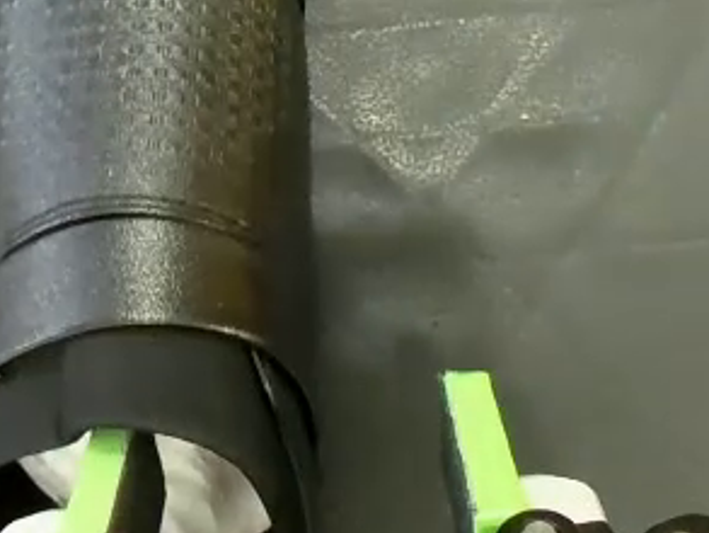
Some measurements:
the stand at 574,151 depth:
22.8 cm.
the spot at 613,6 camera depth:
22.2 cm.
further back: the spot at 494,211 or the spot at 37,342:
The spot at 494,211.
the spot at 68,362 depth estimate:
14.3 cm.
the spot at 366,141 camera range:
23.1 cm.
